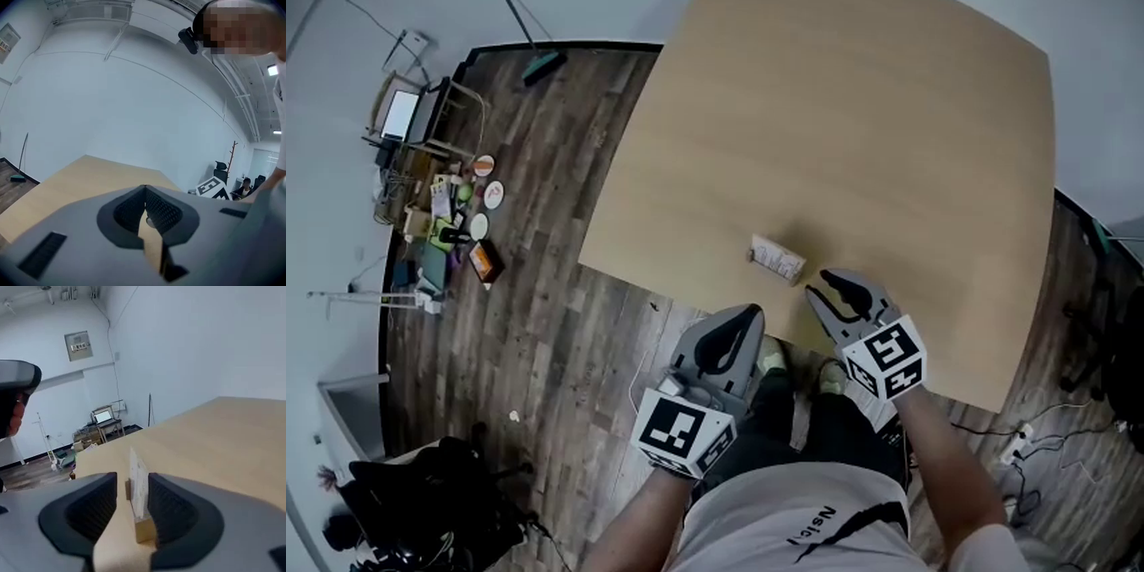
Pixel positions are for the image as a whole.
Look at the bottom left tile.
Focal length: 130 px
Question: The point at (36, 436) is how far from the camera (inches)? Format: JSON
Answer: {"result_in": 81.1}

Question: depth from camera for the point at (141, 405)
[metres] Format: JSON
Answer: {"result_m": 2.070}

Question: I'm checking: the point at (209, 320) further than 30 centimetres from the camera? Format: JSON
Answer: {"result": true}

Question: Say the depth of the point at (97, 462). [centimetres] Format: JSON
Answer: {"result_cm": 42.8}

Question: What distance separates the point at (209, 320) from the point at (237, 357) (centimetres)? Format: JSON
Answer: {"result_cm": 31.7}

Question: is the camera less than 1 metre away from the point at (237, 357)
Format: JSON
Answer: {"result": true}

